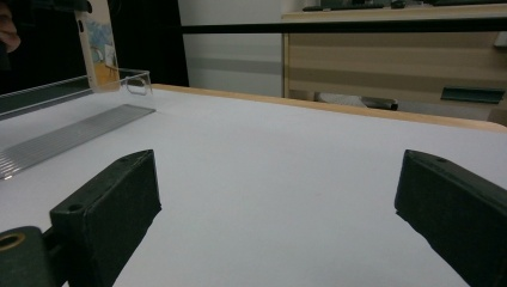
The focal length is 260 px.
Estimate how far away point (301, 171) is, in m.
0.287
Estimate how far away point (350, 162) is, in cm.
29.9
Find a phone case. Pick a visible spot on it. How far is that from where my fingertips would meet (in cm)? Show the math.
Where the fingertips would meet: at (273, 158), depth ≈ 11.2 cm
Phone case: at (93, 19), depth ≈ 39.9 cm
Forward = object depth - fingertip depth = 39.9 - 11.2 = 28.7 cm
Right of the fingertips ≈ -25.5 cm
Down from the fingertips ≈ -19.8 cm
Straight-line distance = sqrt(forward^2 + right^2 + down^2) = sqrt(28.7^2 + (-25.5)^2 + (-19.8)^2) = 43.2 cm
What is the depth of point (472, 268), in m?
0.070
